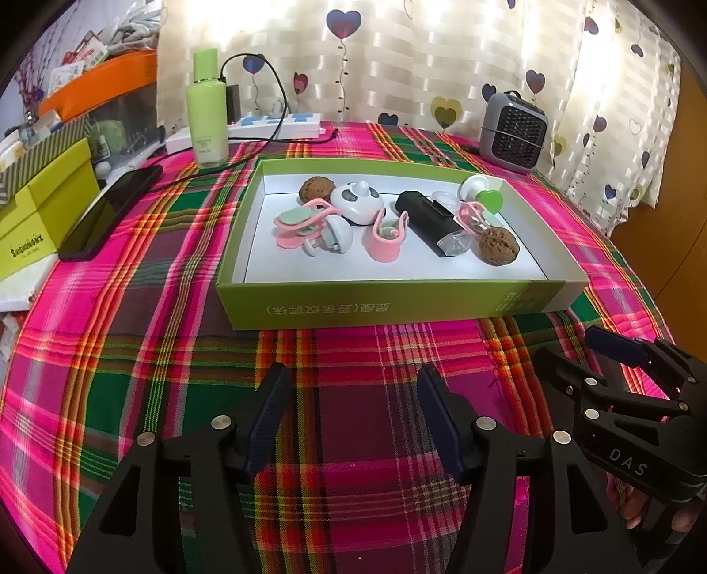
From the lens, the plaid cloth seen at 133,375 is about 11.0 cm away.
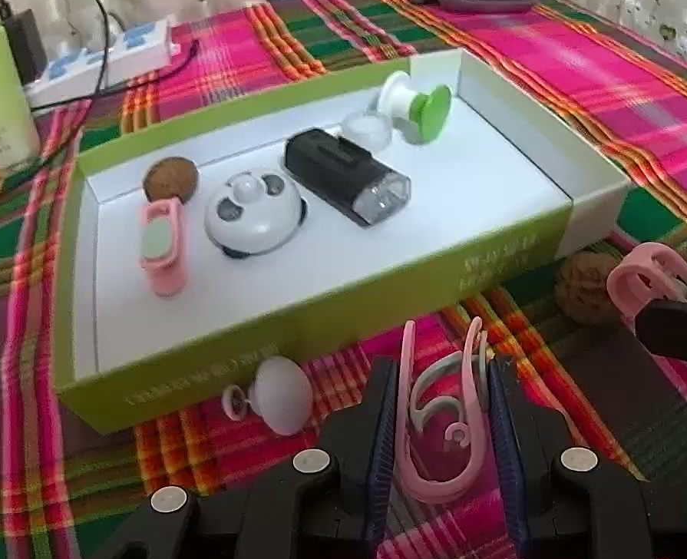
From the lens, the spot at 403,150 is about 25.1 cm away.
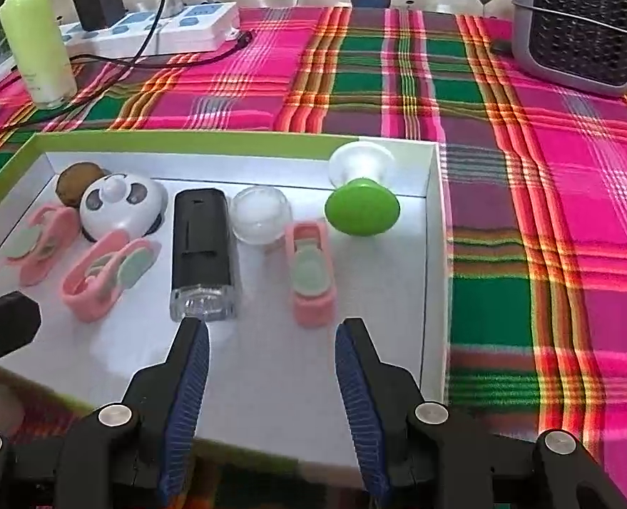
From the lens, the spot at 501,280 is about 18.5 cm away.
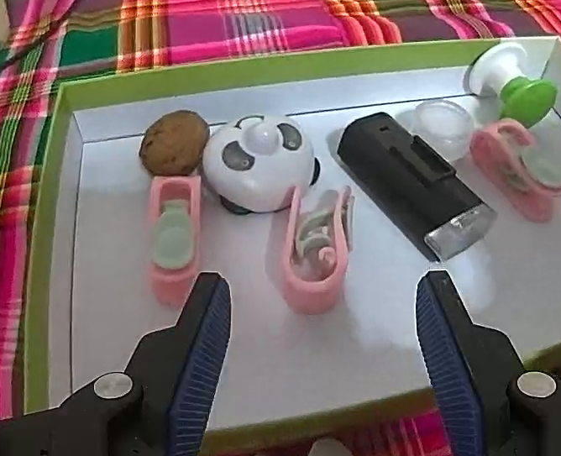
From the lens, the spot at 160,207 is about 18.1 cm away.
